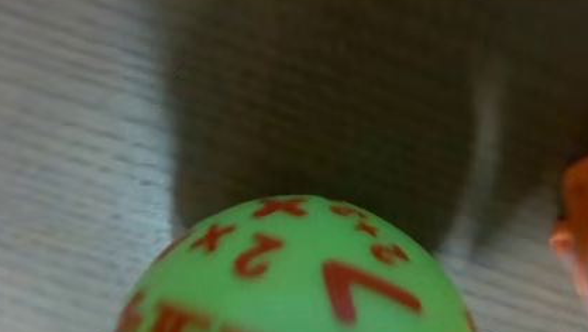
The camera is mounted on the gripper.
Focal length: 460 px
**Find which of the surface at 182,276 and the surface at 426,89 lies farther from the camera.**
I'd go with the surface at 426,89.

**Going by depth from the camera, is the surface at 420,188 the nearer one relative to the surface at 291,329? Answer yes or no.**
no

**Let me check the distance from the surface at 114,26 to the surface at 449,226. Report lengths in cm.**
Around 8.1cm, point to point.

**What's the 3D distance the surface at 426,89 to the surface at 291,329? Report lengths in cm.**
Estimated: 5.7cm.

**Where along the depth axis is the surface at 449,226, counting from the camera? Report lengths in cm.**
The depth is 10.2cm.

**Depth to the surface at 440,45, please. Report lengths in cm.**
The camera is 8.7cm from the surface at 440,45.

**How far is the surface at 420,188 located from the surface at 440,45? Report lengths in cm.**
Approximately 3.0cm.

